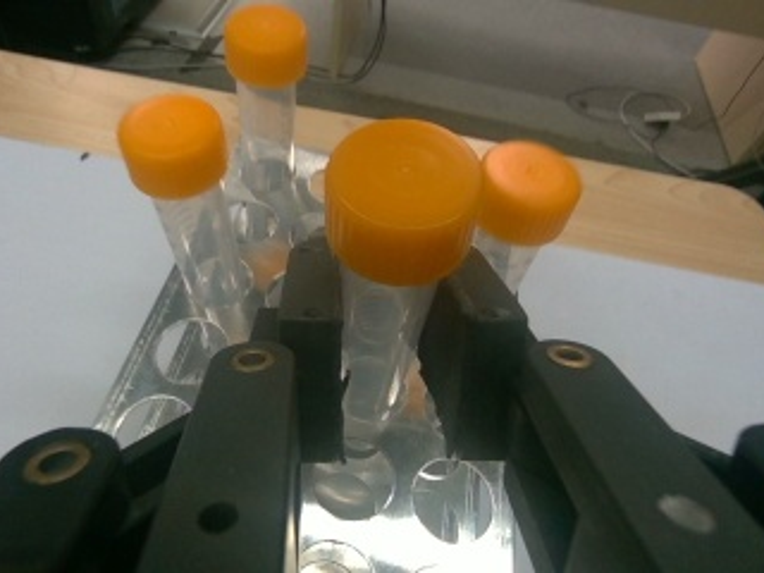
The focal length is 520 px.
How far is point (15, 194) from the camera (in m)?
0.26
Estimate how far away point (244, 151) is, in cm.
16.2
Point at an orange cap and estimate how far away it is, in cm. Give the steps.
Pixel: (402, 168)
Endpoints: (403, 120), (403, 285)
Apparent size = 285 − 120 = 165 px
Actual size ≈ 2.1 cm
Distance from the camera = focal length × actual size ÷ apparent size = 520 × 2.1 ÷ 165 = 6.6 cm
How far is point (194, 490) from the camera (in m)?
0.05
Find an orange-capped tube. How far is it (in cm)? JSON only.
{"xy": [531, 192], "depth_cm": 10.0}
